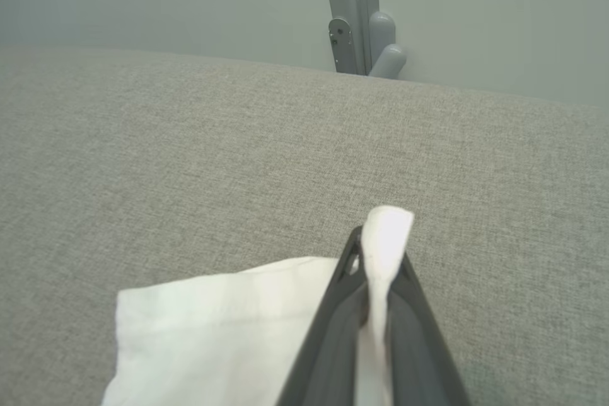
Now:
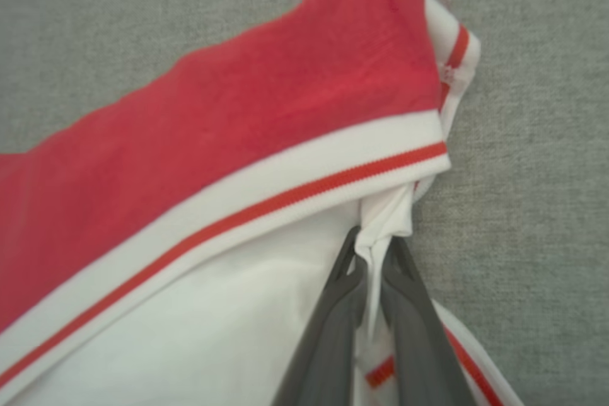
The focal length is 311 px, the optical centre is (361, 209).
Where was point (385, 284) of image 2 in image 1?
moved
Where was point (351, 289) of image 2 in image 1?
on the gripper
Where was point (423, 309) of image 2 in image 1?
on the gripper
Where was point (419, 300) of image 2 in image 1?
on the gripper
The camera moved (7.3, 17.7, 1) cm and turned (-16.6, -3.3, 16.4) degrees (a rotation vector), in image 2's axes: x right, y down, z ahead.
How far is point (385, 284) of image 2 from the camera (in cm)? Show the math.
Same point in image 1: it moved, so can't triangulate
Depth ≈ 7.5 cm
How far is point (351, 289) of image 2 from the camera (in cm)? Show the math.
Same point in image 1: it moves with the camera, so can't triangulate
Depth ≈ 7.4 cm
